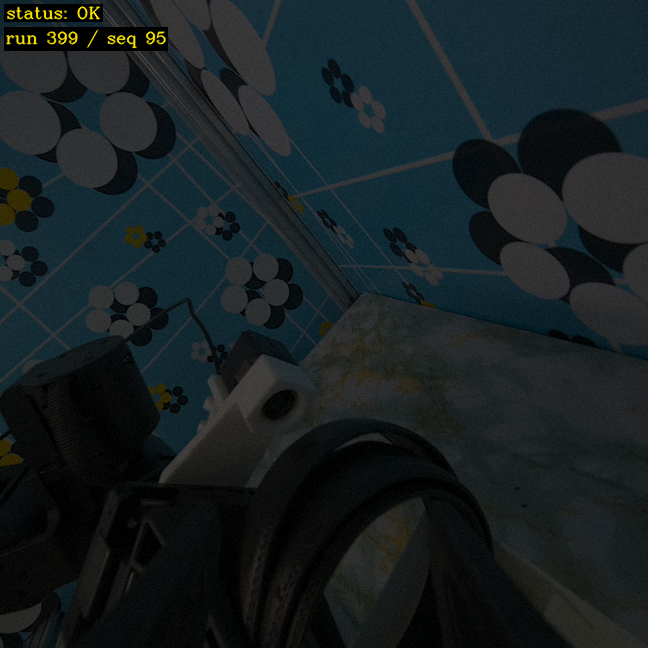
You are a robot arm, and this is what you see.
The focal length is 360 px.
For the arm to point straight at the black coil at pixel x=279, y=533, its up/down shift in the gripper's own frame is twenty-nine millimetres down.
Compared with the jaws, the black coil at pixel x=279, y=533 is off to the left.
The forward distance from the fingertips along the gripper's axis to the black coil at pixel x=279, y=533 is eighteen millimetres.
